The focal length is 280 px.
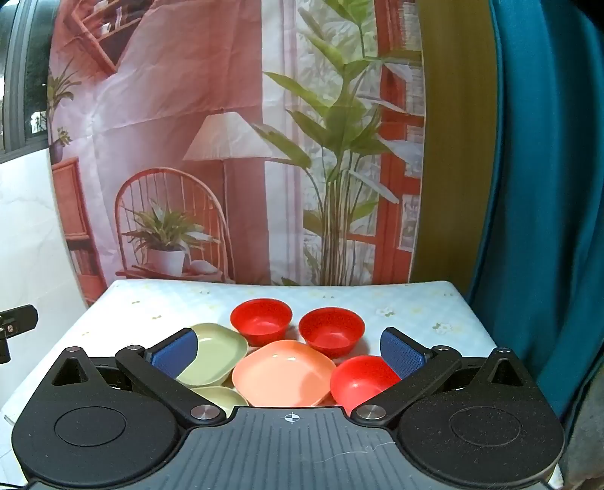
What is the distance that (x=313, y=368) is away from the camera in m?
0.440

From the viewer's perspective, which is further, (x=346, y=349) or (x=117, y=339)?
(x=117, y=339)

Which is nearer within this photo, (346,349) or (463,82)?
(346,349)

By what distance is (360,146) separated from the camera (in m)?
0.604

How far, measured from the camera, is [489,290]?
56.8 cm

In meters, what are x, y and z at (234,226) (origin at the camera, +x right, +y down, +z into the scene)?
(-0.147, -0.100, 0.748)

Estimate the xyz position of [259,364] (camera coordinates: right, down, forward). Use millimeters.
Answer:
(-49, 166, 446)

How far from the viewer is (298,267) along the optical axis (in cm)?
77.3

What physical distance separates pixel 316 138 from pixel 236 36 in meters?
0.340

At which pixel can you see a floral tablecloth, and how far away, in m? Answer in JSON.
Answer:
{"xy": [151, 302], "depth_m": 0.659}

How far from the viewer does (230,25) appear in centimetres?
50.2

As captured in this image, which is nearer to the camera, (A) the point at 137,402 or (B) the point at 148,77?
(A) the point at 137,402

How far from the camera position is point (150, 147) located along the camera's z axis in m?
0.674

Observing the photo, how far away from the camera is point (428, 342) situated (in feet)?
1.575

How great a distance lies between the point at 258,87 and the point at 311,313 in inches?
20.61

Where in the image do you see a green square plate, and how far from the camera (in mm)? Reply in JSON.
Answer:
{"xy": [213, 354], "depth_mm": 484}

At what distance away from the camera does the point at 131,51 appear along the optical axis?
1.785ft

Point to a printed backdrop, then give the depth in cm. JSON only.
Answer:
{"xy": [227, 151], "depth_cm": 65.5}

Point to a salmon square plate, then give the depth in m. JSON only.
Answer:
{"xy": [284, 373], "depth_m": 0.436}

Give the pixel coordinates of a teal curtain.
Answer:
(547, 189)

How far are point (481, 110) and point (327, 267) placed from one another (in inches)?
23.90

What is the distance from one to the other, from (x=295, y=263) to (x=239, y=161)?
30.7 cm
